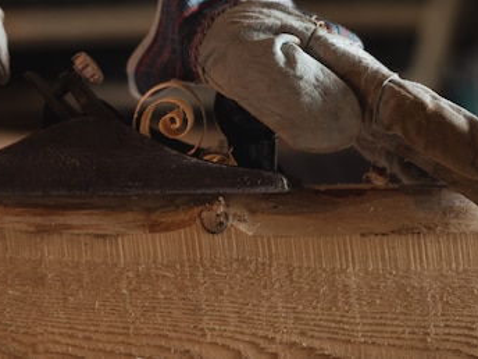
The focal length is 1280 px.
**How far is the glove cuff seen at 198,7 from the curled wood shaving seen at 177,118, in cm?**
6.5

